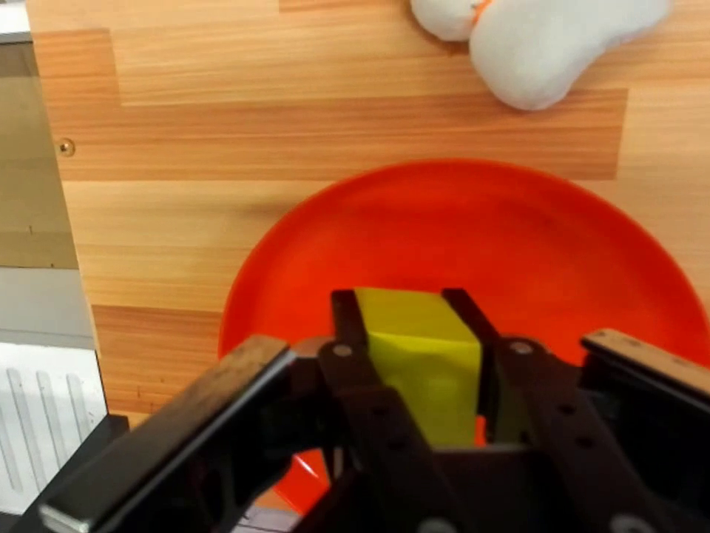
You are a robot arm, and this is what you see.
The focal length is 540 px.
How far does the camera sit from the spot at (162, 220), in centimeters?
23.1 centimeters
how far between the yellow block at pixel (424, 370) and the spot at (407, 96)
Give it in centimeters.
10.5 centimeters
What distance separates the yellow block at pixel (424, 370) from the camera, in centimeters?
14.3 centimeters
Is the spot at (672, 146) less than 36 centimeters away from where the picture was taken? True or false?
True
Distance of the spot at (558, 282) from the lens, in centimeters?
21.1 centimeters
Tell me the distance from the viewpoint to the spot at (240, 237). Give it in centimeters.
22.8 centimeters
